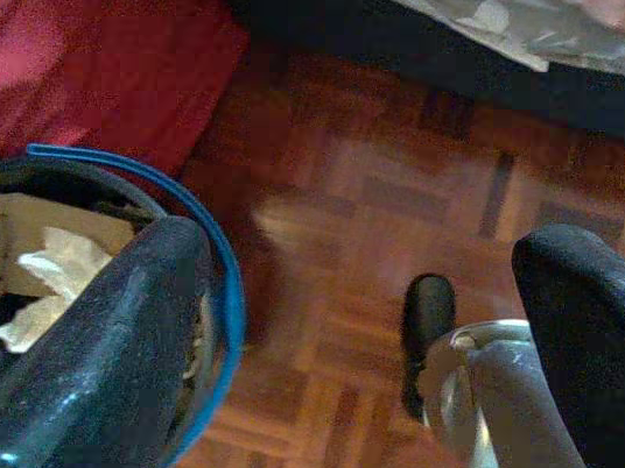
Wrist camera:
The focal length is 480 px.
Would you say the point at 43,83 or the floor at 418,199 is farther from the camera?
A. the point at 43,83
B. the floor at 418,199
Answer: B.
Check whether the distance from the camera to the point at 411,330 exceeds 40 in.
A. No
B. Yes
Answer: A.
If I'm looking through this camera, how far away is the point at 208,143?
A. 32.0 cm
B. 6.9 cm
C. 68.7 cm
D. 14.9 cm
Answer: C.
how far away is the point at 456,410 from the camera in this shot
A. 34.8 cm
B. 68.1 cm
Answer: A.
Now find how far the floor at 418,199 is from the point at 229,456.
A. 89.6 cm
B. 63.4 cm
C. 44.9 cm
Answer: C.
